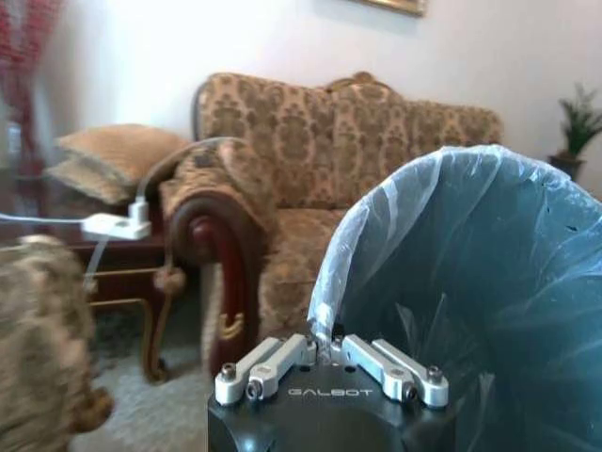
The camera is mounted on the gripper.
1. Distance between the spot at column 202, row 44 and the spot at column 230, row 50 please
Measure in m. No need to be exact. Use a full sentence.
The distance from the spot at column 202, row 44 to the spot at column 230, row 50 is 0.16m.
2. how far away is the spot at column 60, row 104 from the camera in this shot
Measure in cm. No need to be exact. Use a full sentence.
The spot at column 60, row 104 sits 158cm from the camera.
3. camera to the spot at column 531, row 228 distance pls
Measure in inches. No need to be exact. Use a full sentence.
The depth of the spot at column 531, row 228 is 9in.
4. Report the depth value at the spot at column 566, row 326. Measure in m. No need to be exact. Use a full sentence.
From where the picture was taken, the spot at column 566, row 326 is about 0.22m away.
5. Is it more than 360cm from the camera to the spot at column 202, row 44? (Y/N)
N.
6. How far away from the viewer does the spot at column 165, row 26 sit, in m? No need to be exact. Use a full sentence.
The depth of the spot at column 165, row 26 is 1.64m.
